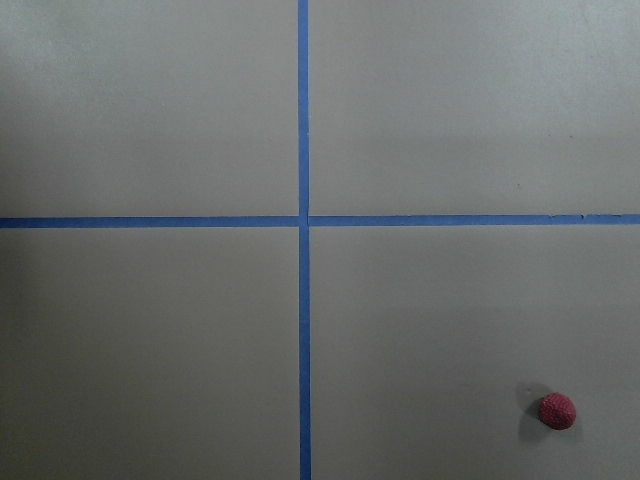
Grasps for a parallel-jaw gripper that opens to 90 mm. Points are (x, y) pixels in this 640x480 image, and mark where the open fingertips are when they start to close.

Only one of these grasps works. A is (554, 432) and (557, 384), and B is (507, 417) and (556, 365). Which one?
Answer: A

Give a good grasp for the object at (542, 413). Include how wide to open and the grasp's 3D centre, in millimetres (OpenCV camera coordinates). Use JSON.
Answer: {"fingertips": [[537, 434], [563, 382]], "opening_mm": 52, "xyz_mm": [208, 150, 420]}

